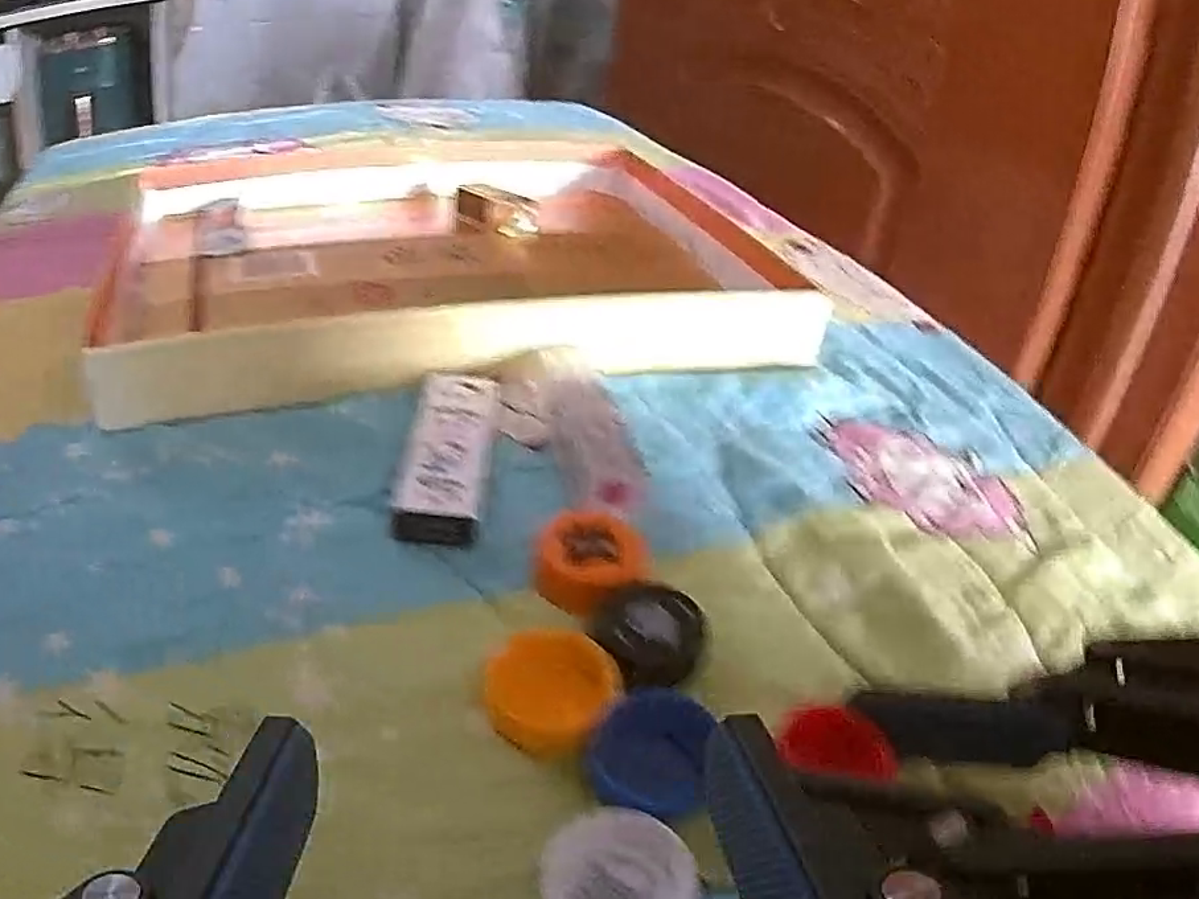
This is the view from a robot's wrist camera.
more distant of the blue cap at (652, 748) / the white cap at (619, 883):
blue cap
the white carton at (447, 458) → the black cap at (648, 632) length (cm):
8.8
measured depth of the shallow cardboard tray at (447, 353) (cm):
28.8
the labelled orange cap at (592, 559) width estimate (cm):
3.2
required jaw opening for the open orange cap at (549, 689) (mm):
30
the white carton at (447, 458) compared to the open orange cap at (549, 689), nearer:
open orange cap
